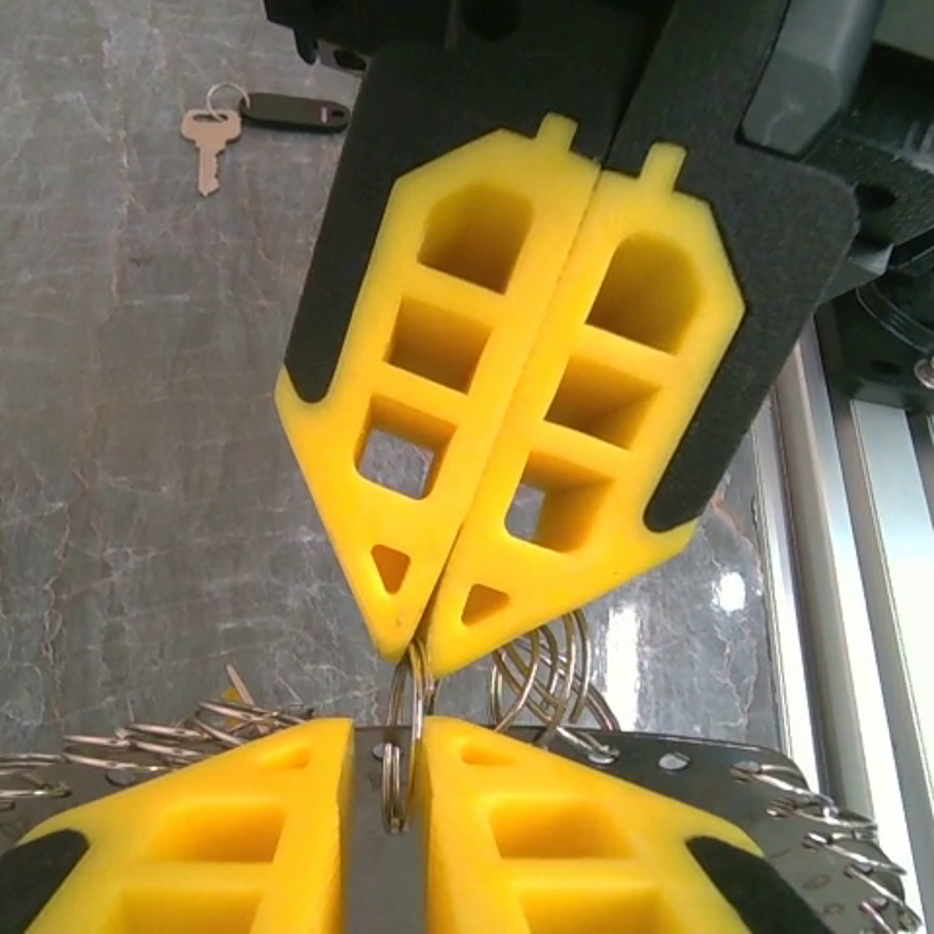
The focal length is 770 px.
tip-to-small tan key offset (centimetres; positive means right and up and forward): [-8, 6, 29]
